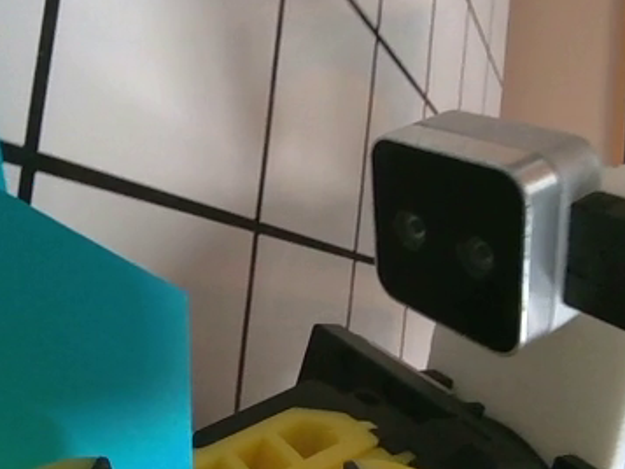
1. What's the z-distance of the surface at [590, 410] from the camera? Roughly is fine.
It's about 6 in away.
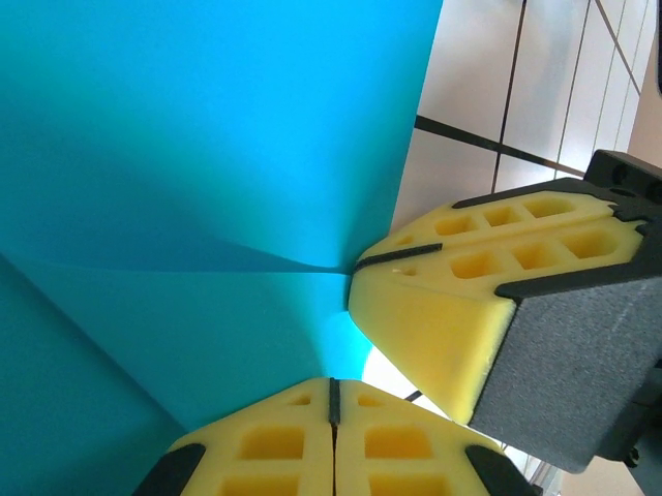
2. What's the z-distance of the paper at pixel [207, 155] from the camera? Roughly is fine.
It's about 3 in away.
